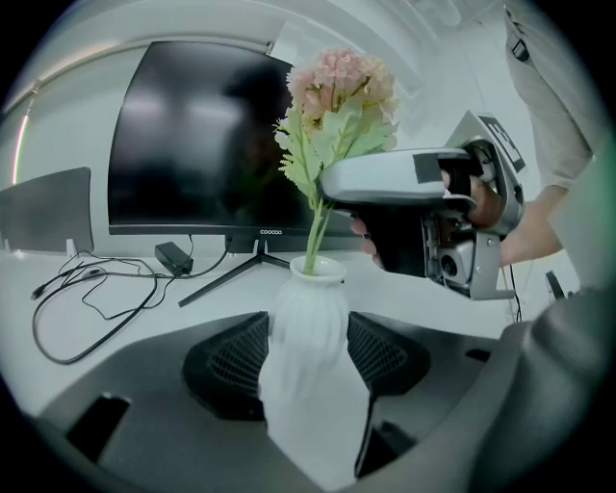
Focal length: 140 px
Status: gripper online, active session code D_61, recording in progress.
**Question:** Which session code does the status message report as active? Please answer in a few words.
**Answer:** Session code D_61

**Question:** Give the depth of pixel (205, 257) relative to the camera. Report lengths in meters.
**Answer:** Pixel (205, 257) sits about 0.35 m away.

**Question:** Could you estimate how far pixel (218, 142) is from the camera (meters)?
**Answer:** That's 0.18 m.

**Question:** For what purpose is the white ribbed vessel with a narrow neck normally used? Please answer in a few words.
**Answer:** Holding cut or artificial flowers

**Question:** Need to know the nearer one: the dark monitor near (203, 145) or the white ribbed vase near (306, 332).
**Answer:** Closer: the white ribbed vase

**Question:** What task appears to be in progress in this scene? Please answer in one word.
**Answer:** Arranging

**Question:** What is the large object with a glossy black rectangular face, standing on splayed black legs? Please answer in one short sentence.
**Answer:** It is a computer monitor.

